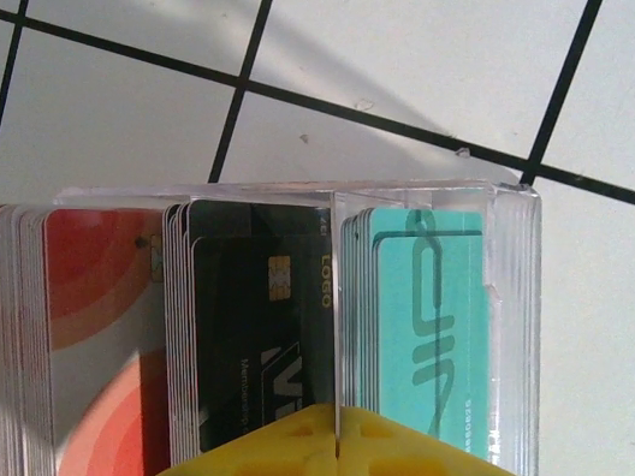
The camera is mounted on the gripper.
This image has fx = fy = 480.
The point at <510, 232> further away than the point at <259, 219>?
yes
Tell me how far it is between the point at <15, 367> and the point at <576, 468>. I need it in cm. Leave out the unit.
15.5
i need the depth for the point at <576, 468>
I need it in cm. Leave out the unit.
14.1
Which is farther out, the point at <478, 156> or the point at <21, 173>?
point at <21, 173>
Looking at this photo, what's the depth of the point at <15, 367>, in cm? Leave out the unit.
9.4
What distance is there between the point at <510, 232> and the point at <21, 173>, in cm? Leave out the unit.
18.7
